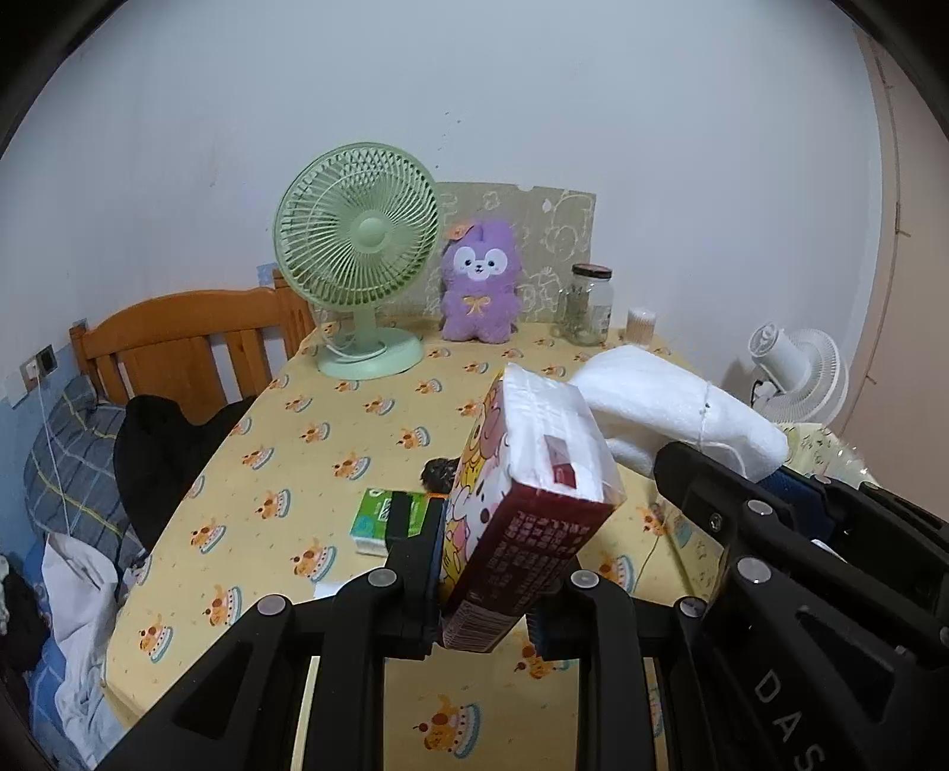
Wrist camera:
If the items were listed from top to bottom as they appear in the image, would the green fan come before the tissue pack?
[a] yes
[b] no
[a]
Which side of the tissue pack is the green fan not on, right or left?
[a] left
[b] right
[b]
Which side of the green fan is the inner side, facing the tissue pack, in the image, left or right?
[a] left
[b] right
[b]
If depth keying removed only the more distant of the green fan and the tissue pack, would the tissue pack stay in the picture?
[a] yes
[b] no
[a]
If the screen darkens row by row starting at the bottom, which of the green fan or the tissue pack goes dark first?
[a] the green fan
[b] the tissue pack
[b]
